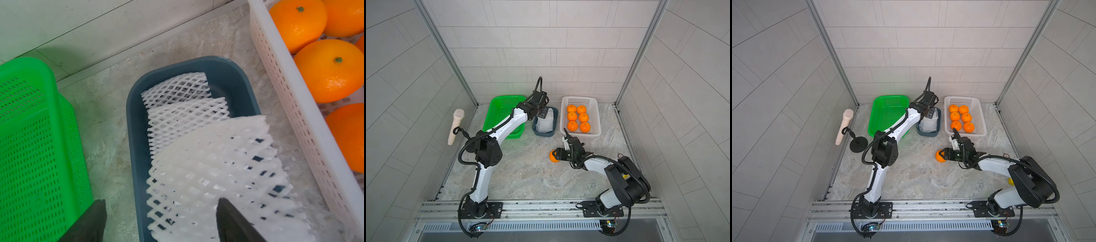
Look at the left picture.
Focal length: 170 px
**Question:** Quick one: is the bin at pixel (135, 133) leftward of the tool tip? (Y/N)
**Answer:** Y

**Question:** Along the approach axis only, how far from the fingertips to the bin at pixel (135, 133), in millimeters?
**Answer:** approximately 130 mm

